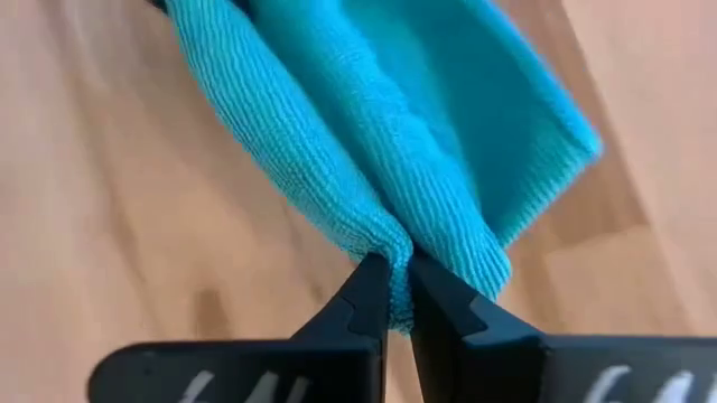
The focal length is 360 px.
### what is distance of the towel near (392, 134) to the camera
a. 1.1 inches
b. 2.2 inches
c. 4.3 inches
c

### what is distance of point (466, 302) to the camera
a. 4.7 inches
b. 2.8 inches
b

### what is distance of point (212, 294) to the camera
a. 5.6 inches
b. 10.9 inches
a

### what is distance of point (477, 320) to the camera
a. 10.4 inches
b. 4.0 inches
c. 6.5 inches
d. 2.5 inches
d

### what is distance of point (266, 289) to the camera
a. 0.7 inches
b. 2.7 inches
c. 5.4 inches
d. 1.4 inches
c

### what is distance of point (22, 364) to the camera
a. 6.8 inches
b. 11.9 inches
a

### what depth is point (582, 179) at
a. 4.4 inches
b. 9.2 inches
a

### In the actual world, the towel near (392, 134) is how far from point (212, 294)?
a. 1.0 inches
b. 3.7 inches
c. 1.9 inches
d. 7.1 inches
b

